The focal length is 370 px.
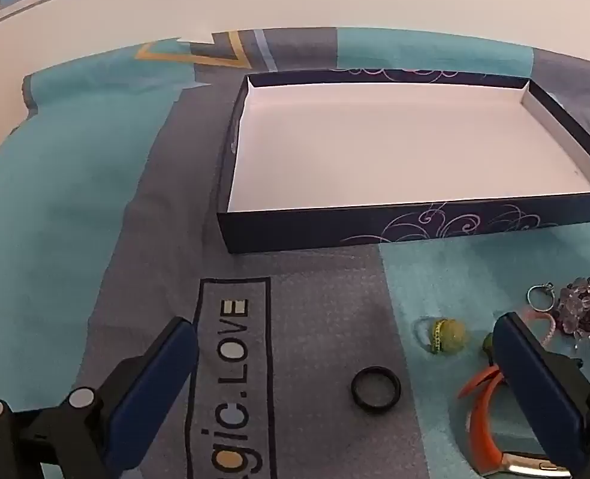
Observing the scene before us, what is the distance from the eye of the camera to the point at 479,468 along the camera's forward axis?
0.392 ft

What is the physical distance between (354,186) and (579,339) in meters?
0.174

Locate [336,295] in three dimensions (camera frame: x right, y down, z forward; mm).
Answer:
(21, 29, 191)

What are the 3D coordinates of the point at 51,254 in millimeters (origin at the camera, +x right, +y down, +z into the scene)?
(-171, 13, 217)

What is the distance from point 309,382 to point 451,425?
0.068m

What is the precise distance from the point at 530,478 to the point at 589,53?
21.06 inches

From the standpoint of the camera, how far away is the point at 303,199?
9.35 inches

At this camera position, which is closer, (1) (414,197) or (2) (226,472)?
(2) (226,472)

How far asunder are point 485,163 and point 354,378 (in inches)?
7.83

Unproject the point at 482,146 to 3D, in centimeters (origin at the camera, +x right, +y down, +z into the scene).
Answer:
(15.6, -7.7, 27.1)

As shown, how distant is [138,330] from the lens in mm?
180

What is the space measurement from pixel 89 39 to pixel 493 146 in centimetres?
48.5

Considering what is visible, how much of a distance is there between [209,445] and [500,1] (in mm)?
501

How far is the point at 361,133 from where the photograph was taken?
0.287 metres

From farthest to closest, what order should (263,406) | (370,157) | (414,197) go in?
(370,157)
(414,197)
(263,406)

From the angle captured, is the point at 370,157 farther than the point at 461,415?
Yes

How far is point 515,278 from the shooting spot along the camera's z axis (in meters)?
0.186

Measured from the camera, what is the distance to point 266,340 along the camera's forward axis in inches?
6.89

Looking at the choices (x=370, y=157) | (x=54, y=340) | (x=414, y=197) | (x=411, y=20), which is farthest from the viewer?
(x=411, y=20)

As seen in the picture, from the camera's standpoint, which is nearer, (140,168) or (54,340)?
(54,340)

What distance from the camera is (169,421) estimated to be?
14.7 cm

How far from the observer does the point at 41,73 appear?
380 mm

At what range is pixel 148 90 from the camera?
39.2 cm
